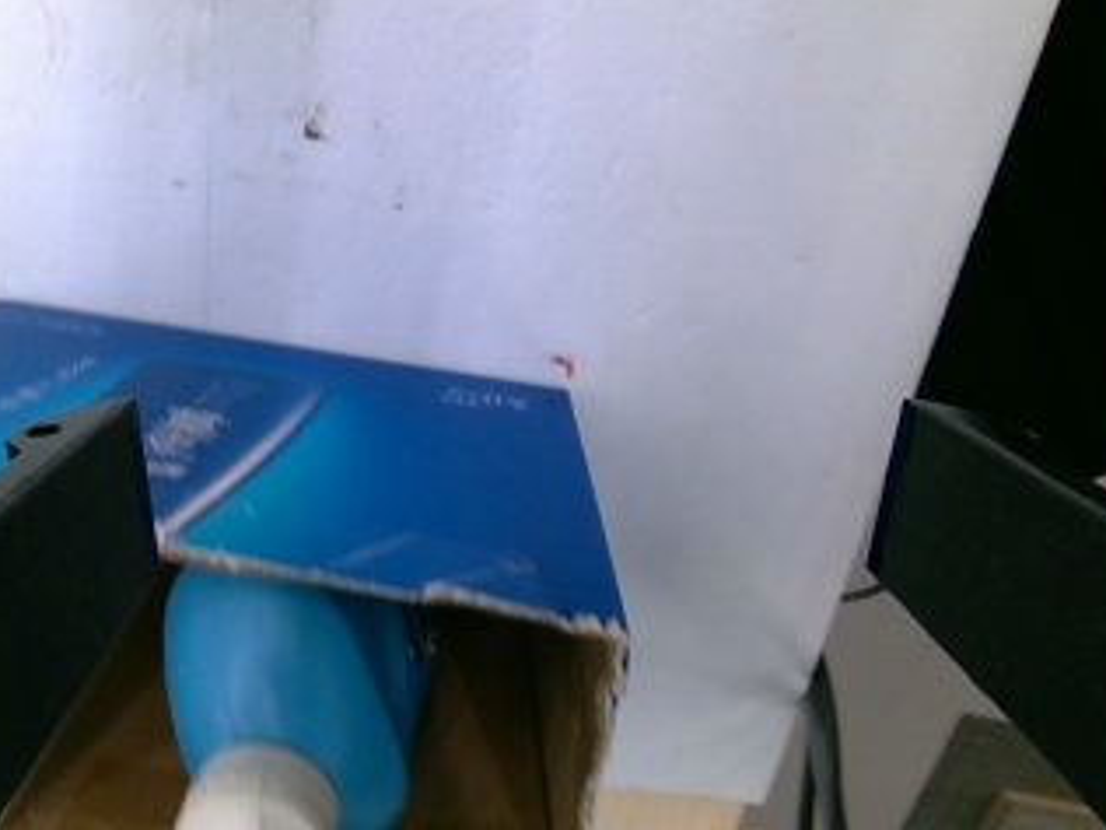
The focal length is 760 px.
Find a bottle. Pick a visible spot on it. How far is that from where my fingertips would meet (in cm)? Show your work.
Where the fingertips would meet: pixel (509, 460), depth ≈ 11.4 cm
Bottle: pixel (299, 663), depth ≈ 18.1 cm
Ahead = object depth - fingertip depth = 18.1 - 11.4 = 6.7 cm
Right of the fingertips ≈ -4.4 cm
Down from the fingertips ≈ 5.3 cm
Total distance = sqrt(ahead^2 + right^2 + down^2) = sqrt(6.7^2 + (-4.4)^2 + 5.3^2) = 9.6 cm
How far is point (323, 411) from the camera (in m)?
0.253
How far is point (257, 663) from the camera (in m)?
0.180
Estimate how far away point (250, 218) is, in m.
0.303
